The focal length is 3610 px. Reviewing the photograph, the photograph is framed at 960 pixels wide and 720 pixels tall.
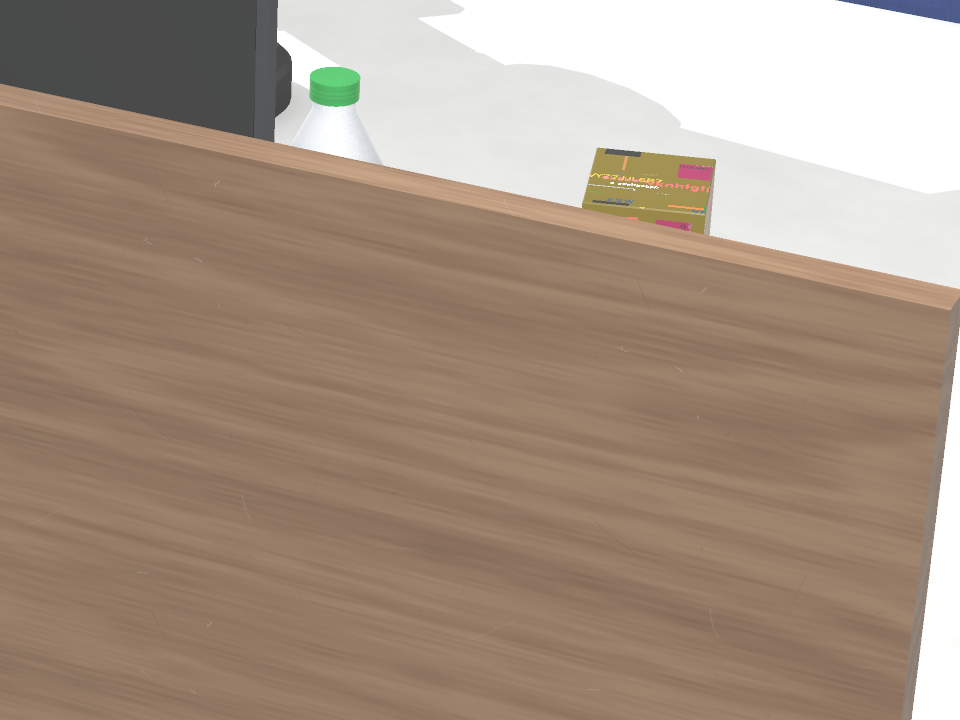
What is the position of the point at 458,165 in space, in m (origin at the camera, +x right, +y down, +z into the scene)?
(-0.015, -0.136, 2.520)

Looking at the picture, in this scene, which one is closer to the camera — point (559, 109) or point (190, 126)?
point (190, 126)

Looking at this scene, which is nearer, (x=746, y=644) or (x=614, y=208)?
(x=746, y=644)

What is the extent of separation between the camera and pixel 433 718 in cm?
157.1

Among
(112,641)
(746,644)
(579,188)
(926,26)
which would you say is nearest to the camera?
(746,644)

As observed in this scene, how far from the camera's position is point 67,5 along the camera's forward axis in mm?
2137

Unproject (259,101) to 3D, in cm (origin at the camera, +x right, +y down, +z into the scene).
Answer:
(-12.7, -14.9, 208.0)

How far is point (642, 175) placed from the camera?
201.6cm

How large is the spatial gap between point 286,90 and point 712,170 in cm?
61.8

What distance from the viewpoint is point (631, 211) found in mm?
1979

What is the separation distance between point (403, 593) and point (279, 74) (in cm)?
106.5

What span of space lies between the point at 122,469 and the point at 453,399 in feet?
0.557

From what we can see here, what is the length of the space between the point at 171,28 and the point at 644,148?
0.553 meters

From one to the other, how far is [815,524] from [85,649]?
0.365 m

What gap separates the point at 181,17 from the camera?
82.28 inches

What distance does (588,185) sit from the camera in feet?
6.564

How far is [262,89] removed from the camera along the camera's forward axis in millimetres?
2076

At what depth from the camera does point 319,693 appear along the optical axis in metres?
1.589

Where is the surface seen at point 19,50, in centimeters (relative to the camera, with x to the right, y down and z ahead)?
(-27.7, -18.6, 217.2)

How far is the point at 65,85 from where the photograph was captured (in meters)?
2.161

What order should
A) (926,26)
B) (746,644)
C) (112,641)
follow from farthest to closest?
(926,26), (112,641), (746,644)

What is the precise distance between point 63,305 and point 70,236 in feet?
0.111

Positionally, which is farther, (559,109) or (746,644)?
(559,109)
